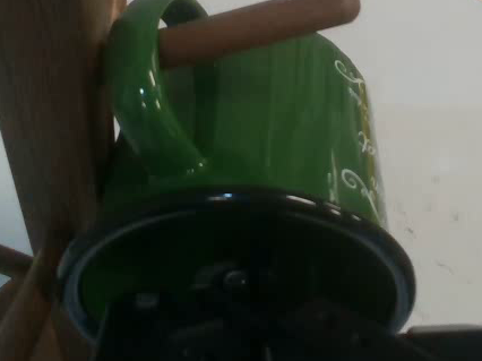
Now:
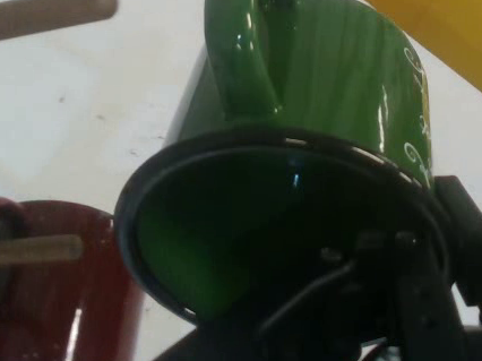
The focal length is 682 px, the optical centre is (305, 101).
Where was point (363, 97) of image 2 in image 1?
moved
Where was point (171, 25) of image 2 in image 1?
hidden
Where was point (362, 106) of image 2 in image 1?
moved
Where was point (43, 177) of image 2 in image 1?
hidden
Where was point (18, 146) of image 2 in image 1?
hidden
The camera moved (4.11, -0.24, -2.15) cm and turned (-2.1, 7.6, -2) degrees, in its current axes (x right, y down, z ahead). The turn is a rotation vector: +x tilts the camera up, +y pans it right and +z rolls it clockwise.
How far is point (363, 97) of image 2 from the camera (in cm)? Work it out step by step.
In image 1: it moved, so can't triangulate
Estimated depth ≈ 16.5 cm
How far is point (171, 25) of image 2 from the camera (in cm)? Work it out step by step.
In image 1: hidden, so can't triangulate
Estimated depth ≈ 57.5 cm
